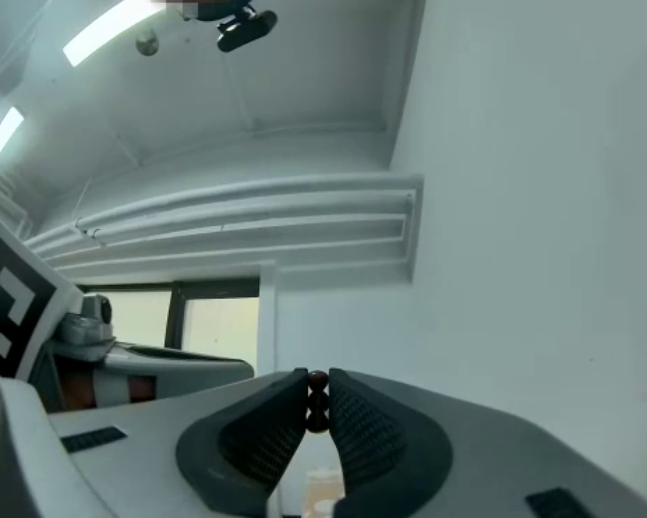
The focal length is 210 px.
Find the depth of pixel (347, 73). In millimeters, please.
1528 mm
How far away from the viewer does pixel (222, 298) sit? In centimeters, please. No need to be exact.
168 cm
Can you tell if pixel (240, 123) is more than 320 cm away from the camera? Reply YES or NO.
NO
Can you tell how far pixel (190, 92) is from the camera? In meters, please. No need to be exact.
1.46 m
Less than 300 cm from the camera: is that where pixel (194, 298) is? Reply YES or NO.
YES
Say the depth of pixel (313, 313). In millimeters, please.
1358 mm
